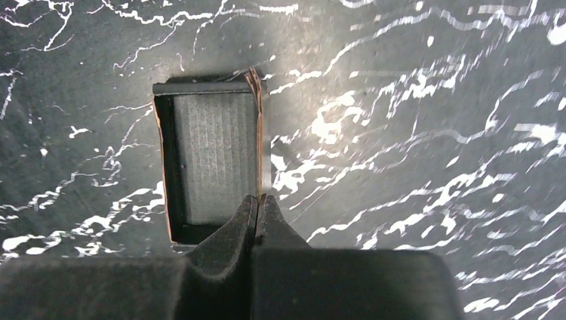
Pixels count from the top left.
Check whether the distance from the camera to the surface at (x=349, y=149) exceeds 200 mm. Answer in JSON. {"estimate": true}
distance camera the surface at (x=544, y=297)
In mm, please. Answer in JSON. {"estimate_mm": 337}
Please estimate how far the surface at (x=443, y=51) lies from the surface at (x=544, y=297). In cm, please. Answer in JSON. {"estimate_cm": 28.1}
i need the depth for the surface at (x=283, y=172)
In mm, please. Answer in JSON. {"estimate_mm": 277}
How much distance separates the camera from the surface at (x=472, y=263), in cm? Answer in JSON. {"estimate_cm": 31.8}
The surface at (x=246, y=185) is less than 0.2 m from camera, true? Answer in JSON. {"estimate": false}
